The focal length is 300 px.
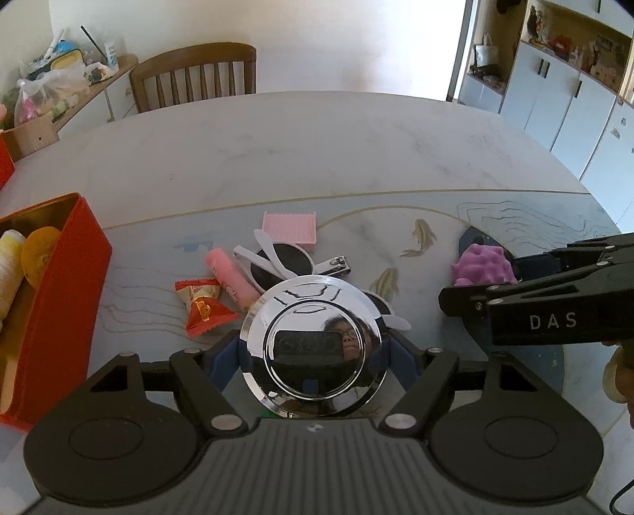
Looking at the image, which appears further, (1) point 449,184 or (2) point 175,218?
(1) point 449,184

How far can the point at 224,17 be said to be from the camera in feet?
2.36

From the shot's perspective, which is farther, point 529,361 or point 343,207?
point 343,207

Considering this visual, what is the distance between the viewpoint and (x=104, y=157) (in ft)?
1.06

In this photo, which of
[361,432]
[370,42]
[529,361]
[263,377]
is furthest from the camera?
[370,42]

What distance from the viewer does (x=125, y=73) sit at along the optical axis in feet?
2.19

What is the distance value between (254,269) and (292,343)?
79 mm

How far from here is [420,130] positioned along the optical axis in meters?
0.37

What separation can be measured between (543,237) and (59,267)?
0.43m

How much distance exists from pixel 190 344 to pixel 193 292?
34 millimetres

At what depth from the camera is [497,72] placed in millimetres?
2026

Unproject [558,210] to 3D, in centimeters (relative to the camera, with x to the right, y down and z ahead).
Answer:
(32.0, -6.9, 28.3)

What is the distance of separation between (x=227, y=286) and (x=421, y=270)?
0.467ft

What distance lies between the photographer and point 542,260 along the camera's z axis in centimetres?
16.1

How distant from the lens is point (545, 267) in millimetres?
158

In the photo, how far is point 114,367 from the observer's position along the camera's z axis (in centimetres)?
7.6

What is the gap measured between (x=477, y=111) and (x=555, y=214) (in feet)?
0.98

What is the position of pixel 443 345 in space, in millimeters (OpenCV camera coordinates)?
(86, 54, 178)

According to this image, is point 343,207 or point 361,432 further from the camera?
point 343,207

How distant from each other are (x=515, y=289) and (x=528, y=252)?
0.572ft

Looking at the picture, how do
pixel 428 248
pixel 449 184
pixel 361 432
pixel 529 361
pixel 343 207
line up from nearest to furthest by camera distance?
pixel 361 432, pixel 529 361, pixel 428 248, pixel 343 207, pixel 449 184

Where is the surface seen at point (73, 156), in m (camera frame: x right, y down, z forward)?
(-0.389, -0.174, 0.337)

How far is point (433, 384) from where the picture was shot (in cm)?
7.3
